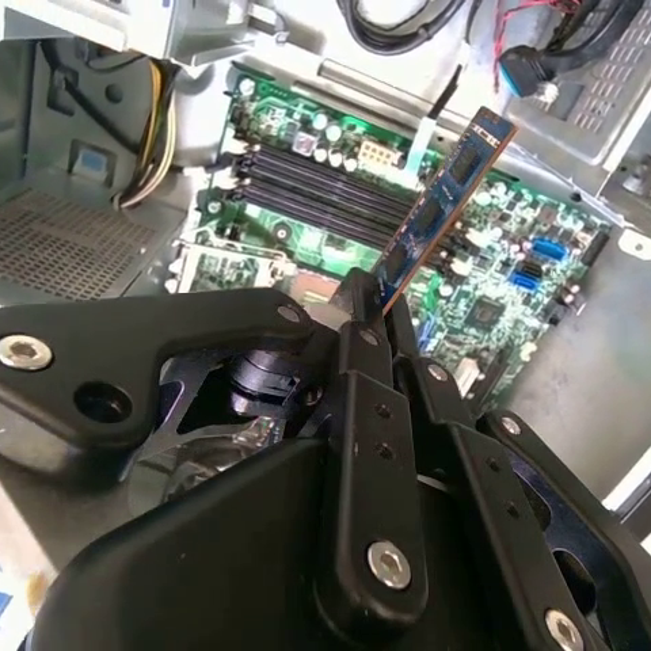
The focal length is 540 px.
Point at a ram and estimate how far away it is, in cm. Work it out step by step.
Location: (448, 202)
Edge pixels: (381, 293), (499, 117)
Apparent size = sqrt((499 - 381)^2 + (293 - 117)^2) = 212 px
Actual size: about 5.4 cm
Distance from the camera = focal length * actual size / apparent size = 540 * 5.4 / 212 = 13.8 cm
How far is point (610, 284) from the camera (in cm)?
32.9
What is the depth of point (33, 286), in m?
0.219
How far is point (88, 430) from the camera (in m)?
0.065
